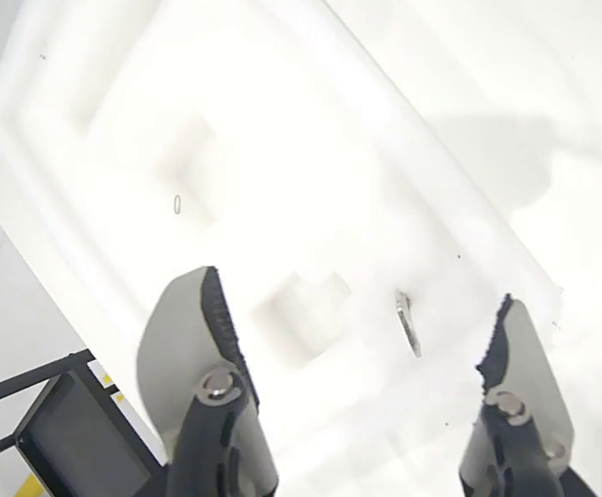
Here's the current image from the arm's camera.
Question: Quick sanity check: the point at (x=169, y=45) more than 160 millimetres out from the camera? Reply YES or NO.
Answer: YES

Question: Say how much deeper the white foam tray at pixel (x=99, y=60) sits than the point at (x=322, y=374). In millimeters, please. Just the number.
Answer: 37

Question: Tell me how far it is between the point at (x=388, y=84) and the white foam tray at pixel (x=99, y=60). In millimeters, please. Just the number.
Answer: 151

